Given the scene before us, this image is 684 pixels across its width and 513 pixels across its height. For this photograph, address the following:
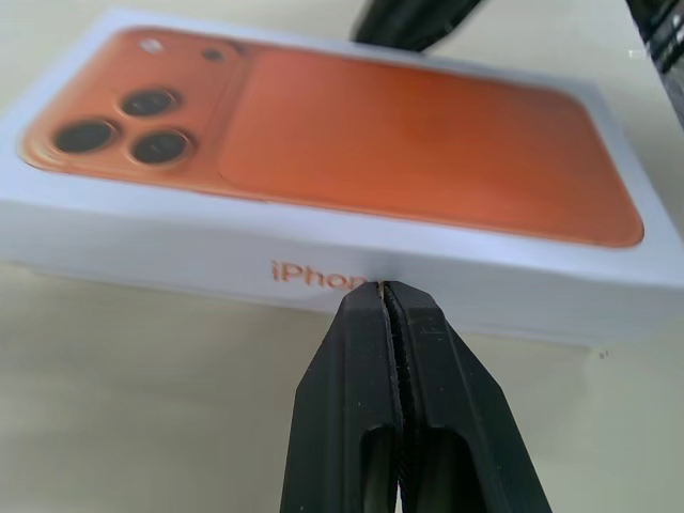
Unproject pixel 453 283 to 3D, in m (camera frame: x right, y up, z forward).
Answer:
(0.026, -0.006, 0.098)

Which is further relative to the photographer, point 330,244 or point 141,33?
point 141,33

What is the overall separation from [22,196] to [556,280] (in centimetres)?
12.1

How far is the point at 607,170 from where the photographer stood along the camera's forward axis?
0.12 m

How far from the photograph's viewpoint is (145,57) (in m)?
0.13

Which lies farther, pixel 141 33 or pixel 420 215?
pixel 141 33

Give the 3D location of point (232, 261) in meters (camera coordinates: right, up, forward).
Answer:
(-0.026, -0.001, 0.101)

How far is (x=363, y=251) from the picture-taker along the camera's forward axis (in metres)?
0.09

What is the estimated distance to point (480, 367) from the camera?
0.07 m

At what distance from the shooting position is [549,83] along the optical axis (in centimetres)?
14.0

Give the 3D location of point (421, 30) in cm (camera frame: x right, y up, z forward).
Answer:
(2.7, 7.7, 14.0)

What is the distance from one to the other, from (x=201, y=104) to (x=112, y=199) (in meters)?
0.04

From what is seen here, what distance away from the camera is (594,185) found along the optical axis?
0.11m

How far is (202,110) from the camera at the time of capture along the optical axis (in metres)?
0.11

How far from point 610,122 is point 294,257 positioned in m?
0.11

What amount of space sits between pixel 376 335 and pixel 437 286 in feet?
0.11

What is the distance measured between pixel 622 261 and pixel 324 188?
0.231ft

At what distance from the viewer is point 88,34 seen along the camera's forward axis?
0.428 feet

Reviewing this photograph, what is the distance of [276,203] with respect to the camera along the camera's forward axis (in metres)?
0.10
